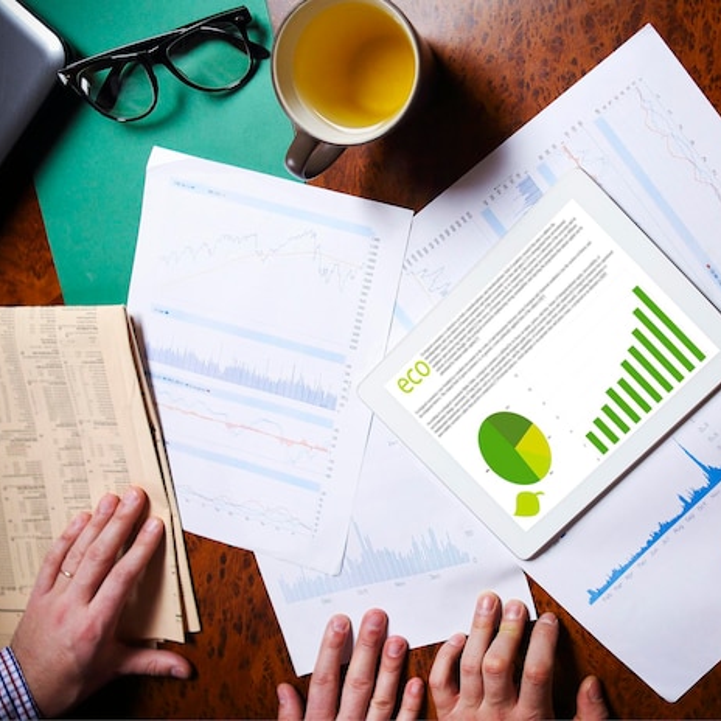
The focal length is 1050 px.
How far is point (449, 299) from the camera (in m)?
0.782
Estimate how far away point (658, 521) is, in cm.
78.5
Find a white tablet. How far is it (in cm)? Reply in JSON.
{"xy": [555, 367], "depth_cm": 77.7}
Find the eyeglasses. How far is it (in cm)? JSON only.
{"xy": [173, 50], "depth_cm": 79.2}
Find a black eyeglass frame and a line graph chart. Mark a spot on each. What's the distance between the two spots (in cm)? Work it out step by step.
Black eyeglass frame: pixel (160, 58), depth ≈ 78.7 cm
Line graph chart: pixel (263, 347), depth ≈ 80.1 cm
Offset in the image plane ≈ 22.8 cm
Depth offset = 80.1 − 78.7 = 1.4 cm
Distance = √(offset in the image plane² + depth offset²) = √(22.8² + 1.4²) = 22.8 cm
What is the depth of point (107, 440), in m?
0.818
